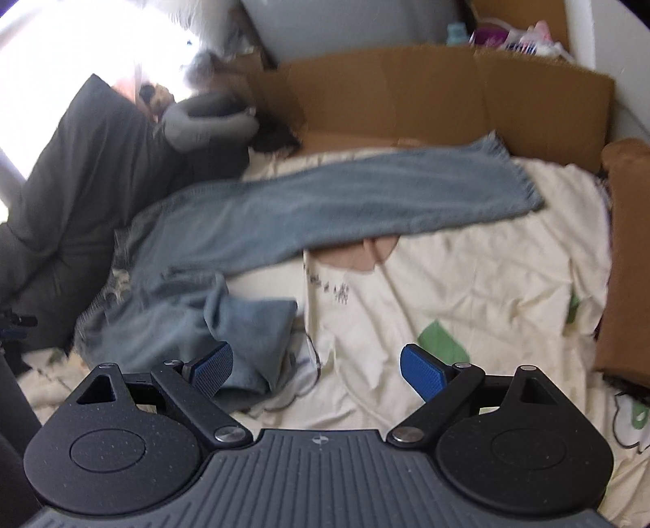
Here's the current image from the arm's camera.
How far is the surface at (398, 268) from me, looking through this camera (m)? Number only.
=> 0.401
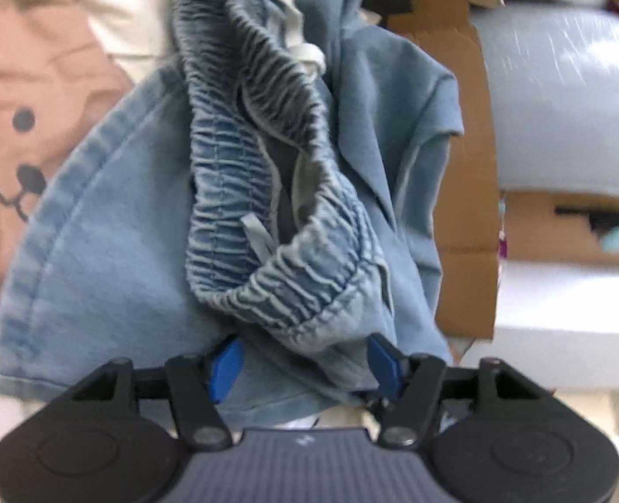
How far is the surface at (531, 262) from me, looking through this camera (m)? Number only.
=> 0.870
